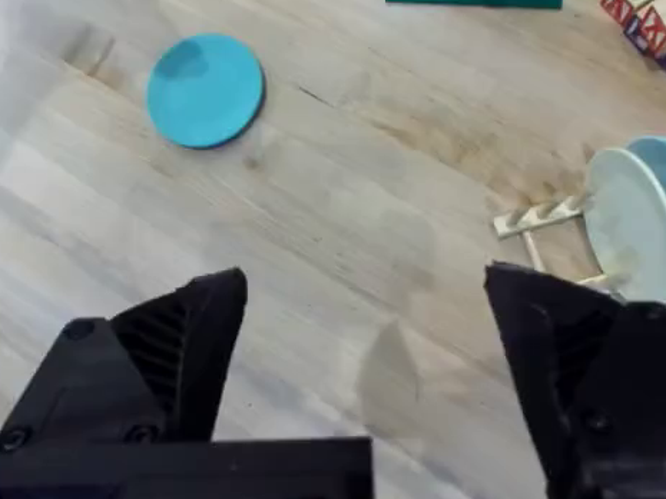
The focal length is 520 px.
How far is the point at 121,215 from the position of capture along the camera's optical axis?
503 mm

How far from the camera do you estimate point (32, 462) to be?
0.105 meters

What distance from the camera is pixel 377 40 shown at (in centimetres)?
48.3

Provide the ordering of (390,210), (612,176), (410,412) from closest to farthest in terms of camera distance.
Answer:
(612,176) → (410,412) → (390,210)

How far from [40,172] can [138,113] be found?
0.367ft

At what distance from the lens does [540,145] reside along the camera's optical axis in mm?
438

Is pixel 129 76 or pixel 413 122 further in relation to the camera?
pixel 129 76

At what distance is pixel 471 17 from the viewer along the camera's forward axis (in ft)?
1.539

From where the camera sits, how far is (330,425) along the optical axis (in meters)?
0.433

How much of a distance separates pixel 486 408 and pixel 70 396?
0.353m

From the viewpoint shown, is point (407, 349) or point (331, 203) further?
point (331, 203)

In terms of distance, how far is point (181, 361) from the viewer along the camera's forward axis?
138mm

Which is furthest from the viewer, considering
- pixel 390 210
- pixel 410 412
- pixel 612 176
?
pixel 390 210

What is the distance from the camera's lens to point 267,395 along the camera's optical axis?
1.470 ft

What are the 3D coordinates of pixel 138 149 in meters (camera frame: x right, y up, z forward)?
(-0.186, 0.096, 0.511)

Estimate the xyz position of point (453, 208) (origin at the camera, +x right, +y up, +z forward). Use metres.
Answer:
(0.103, 0.036, 0.444)

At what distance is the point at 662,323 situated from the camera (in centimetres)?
12.8

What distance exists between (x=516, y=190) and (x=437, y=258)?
0.088m

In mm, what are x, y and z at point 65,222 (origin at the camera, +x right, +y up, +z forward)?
(-254, 26, 513)

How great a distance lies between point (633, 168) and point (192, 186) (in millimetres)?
364

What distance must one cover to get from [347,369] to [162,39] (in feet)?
1.212

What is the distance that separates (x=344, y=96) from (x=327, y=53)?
0.047m
